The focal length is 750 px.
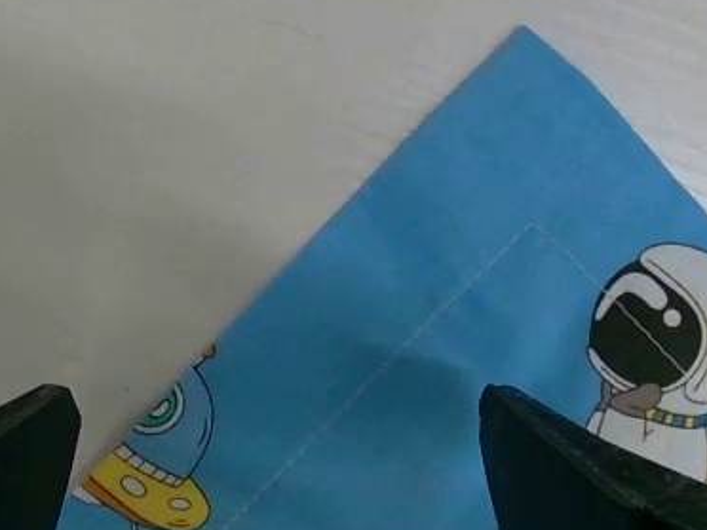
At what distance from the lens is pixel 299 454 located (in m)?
0.155

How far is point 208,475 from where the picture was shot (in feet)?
0.505

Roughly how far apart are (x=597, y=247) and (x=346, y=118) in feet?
0.188

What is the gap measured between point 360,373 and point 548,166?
0.184ft

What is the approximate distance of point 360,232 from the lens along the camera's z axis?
15.2 cm

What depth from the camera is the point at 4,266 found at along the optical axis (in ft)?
0.490

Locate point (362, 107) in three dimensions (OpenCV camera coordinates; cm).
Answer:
(0.1, -3.1, 15.2)

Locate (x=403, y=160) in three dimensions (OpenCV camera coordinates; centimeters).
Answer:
(1.0, -2.1, 15.1)

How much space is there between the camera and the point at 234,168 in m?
0.151

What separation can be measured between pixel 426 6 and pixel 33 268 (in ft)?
0.313

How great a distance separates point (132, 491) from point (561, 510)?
0.302ft

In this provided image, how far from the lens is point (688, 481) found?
0.093 metres

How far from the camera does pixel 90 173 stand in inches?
5.88

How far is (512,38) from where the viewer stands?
151 millimetres

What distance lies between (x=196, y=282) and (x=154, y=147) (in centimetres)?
2.8

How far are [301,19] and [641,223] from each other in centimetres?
8.0

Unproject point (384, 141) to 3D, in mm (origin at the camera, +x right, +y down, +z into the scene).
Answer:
(6, -25, 153)

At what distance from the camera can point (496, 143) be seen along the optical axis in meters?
0.151
